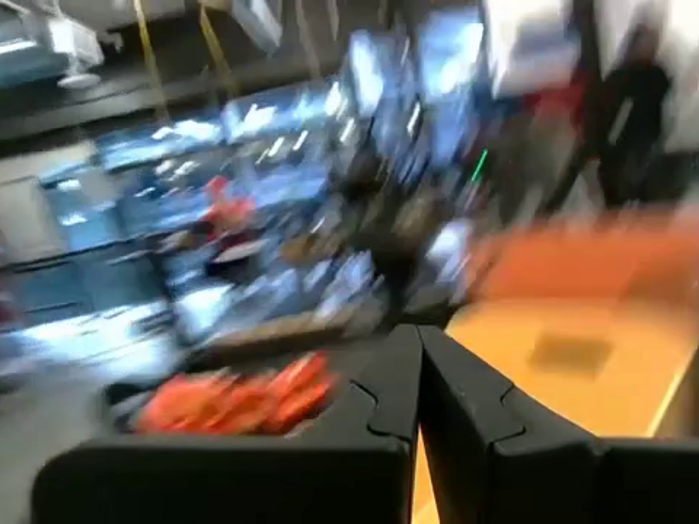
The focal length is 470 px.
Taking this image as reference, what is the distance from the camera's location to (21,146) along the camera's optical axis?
11.846 ft

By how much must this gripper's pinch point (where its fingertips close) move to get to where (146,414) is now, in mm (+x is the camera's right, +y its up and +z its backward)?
(-279, -177, -513)

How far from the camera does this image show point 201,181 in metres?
3.589

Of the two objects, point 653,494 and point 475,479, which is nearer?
point 653,494

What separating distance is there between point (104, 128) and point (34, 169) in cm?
61.2

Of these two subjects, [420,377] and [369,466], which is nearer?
[369,466]

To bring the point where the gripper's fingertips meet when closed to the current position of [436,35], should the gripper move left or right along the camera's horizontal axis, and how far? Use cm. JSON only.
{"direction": "right", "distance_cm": 52.3}

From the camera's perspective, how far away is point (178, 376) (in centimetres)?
76.2

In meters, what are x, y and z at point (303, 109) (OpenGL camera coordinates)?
(-0.327, 1.103, -3.446)

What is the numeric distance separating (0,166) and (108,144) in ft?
2.665

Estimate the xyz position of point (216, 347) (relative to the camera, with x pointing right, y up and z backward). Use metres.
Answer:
(-0.232, -0.149, -0.837)

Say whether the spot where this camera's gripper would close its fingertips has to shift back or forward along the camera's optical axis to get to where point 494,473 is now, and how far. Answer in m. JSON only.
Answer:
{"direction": "back", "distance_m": 0.051}

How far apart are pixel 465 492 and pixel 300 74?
3.658 m

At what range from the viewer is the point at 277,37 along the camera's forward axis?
3.446 m

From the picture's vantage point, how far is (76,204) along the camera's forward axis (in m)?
3.664

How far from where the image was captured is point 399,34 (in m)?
2.982

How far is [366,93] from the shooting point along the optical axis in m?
3.101

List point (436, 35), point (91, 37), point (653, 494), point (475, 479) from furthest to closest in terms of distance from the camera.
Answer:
point (91, 37) → point (436, 35) → point (475, 479) → point (653, 494)

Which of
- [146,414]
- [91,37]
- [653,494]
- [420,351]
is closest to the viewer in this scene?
[653,494]

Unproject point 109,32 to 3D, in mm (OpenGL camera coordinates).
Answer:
(-1737, 1668, -3514)

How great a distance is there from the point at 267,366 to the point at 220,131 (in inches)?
123.53

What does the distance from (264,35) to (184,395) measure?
3.376 m

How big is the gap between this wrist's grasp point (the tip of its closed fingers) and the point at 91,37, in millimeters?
4217

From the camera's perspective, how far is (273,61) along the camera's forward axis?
3.450 m

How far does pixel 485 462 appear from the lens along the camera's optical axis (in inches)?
2.38

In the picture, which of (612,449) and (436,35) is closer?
(612,449)

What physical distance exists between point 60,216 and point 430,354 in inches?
166.43
